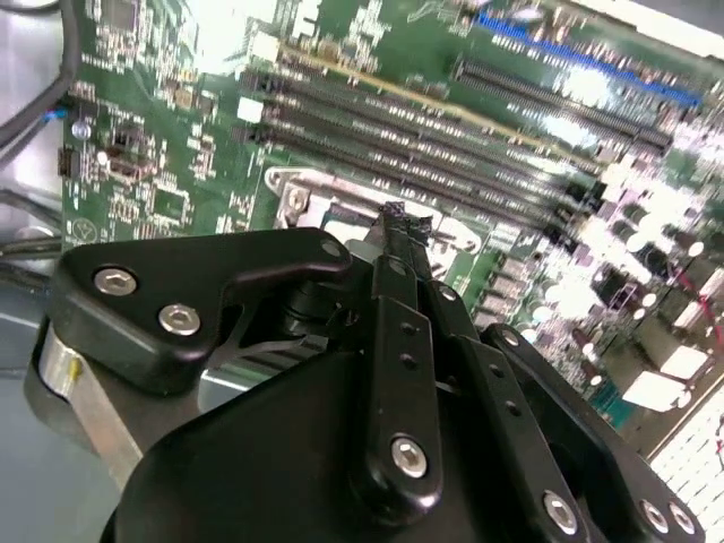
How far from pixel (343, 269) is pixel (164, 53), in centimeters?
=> Around 13.5 cm, point to point.
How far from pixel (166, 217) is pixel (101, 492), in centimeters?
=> Around 12.1 cm, point to point.
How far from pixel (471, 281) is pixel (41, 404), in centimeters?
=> Around 17.8 cm, point to point.
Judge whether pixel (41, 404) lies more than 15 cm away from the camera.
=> No
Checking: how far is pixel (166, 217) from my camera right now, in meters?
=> About 0.214 m.
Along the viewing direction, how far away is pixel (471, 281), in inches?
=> Around 8.6 in.
